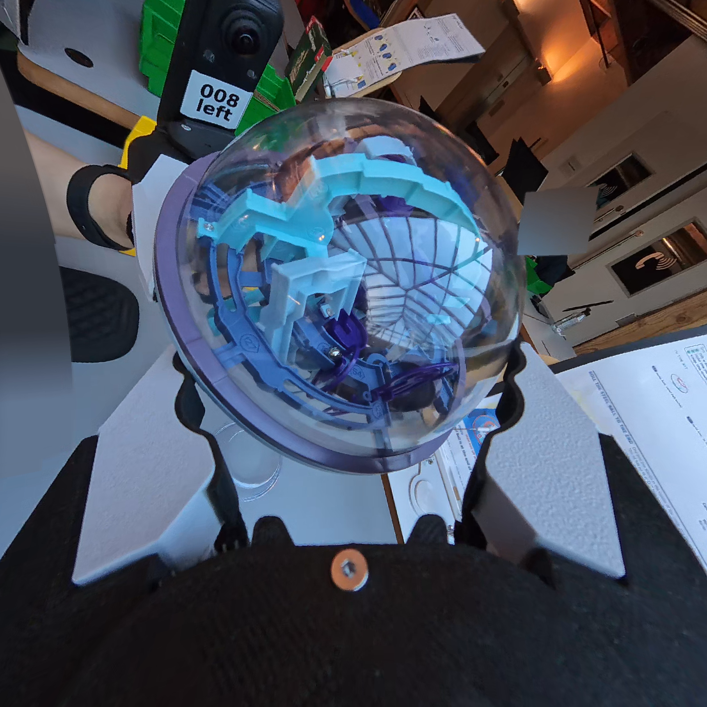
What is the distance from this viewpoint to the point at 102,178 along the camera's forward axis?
9.38 inches

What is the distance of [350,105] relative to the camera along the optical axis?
11.6 centimetres

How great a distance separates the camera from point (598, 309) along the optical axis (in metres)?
3.846

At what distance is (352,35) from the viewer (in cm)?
339.5

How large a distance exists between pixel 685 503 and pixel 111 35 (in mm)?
1168

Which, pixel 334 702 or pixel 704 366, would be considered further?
pixel 704 366

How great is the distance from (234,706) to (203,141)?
249mm

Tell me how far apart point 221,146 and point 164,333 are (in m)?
0.341

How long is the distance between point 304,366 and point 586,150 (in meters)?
5.761

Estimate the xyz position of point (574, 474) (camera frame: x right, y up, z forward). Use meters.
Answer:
(0.049, -0.026, 0.069)

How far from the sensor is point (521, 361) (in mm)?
107

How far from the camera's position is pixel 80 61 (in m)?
0.510

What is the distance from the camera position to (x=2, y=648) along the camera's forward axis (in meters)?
0.046

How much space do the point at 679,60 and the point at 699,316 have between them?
378.8 centimetres

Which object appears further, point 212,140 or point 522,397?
point 212,140

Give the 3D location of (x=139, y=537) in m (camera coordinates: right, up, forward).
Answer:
(-0.040, -0.034, 0.059)

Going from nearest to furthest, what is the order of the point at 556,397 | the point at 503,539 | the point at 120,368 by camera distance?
the point at 503,539, the point at 556,397, the point at 120,368

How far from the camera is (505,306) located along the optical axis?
4.66 inches

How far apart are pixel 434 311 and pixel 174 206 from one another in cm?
10.0

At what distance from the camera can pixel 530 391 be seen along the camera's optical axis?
0.093 m

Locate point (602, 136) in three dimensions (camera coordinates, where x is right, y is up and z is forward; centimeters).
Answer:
(320.0, 279.3, 399.4)

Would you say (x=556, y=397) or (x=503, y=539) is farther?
(x=556, y=397)

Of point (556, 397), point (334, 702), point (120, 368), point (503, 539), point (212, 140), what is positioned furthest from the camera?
point (120, 368)
